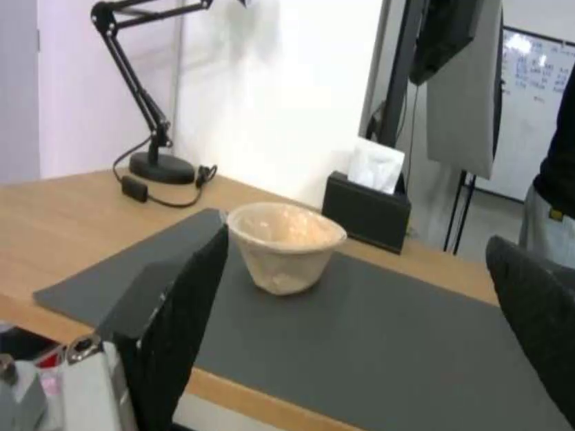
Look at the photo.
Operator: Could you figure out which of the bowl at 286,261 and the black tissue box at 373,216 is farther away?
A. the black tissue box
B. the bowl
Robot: A
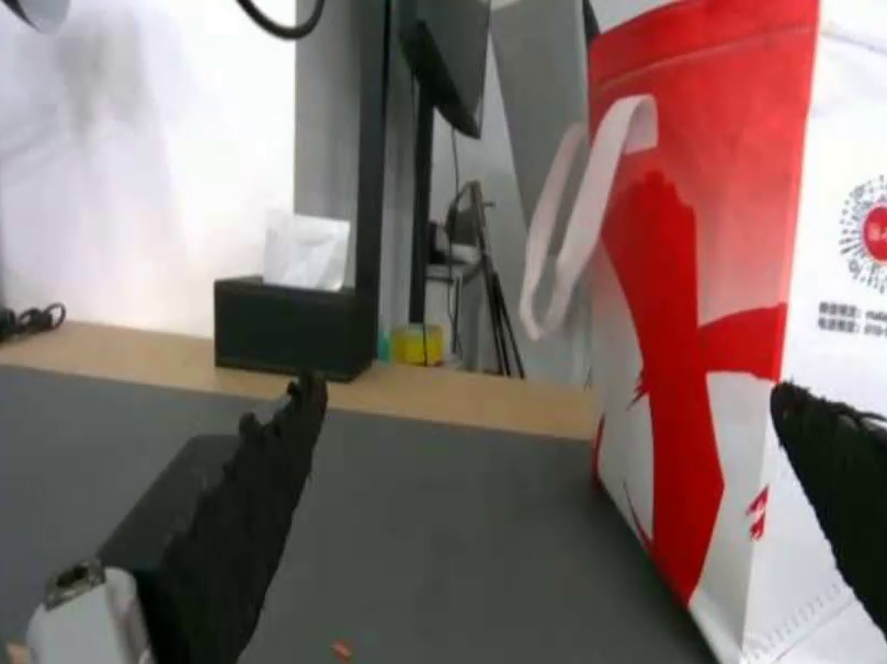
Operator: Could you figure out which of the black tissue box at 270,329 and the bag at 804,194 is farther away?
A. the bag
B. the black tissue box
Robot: B
